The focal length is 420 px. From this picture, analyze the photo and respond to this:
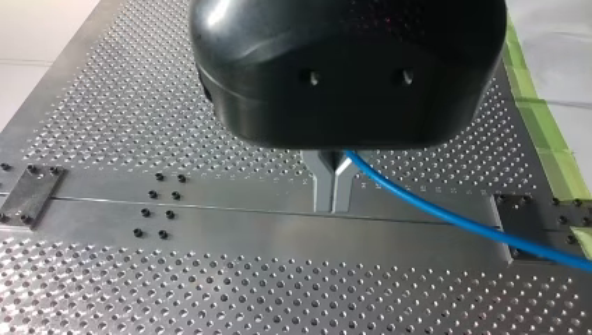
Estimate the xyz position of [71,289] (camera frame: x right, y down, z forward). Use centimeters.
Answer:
(-25.1, 12.0, 46.8)

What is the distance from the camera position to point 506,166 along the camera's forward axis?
1.974ft

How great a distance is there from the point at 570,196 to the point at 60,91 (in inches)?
30.54

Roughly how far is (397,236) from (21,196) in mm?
478

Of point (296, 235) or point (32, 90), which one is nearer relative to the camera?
point (296, 235)

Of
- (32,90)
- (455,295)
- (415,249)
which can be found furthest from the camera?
(32,90)

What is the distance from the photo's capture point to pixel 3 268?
0.482m

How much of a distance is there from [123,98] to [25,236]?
0.267 m

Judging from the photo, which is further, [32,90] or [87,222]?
[32,90]

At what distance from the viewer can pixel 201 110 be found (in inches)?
26.27

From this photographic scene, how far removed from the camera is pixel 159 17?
33.17 inches

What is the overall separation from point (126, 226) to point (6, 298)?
0.142 m

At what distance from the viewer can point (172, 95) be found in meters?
0.689

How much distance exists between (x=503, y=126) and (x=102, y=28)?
737 mm

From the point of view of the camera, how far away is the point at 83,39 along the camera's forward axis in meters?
0.786

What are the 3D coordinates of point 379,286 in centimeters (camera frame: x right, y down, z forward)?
(8.8, 11.9, 47.6)

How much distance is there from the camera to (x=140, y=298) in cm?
46.4

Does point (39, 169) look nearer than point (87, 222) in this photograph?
No

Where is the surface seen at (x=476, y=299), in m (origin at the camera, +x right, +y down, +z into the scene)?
(0.194, 0.131, 0.470)

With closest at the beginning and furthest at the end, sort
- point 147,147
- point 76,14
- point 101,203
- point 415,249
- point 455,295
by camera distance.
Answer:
1. point 455,295
2. point 415,249
3. point 101,203
4. point 147,147
5. point 76,14

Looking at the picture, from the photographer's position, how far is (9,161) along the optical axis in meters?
0.588

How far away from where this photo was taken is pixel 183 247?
1.657 ft

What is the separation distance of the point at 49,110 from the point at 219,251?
0.382 metres
